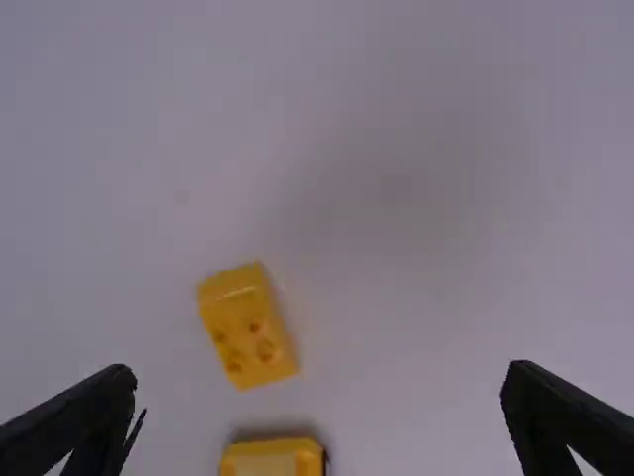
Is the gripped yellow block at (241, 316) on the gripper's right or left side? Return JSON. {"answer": "left"}
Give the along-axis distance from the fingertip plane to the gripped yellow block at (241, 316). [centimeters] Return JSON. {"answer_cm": 7.0}
